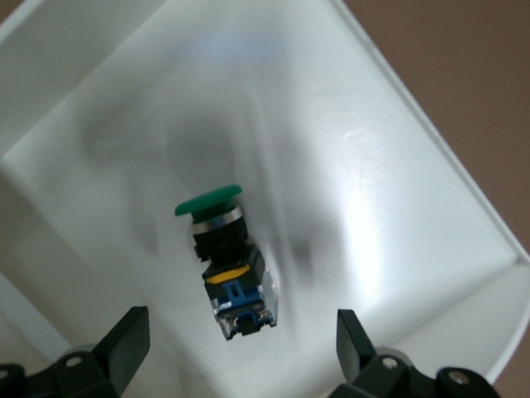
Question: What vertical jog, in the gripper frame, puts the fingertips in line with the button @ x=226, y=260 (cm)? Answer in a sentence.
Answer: The gripper's vertical error to the button @ x=226, y=260, expressed in its own frame, is 2.6 cm up.

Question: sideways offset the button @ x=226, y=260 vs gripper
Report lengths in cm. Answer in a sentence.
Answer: Taken left-right from the claw, the button @ x=226, y=260 is located 1.1 cm to the left.

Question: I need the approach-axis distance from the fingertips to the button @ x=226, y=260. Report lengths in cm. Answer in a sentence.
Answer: Ignoring sideways offset, the button @ x=226, y=260 is ahead of the fingertips along the tool axis by 1.3 cm.

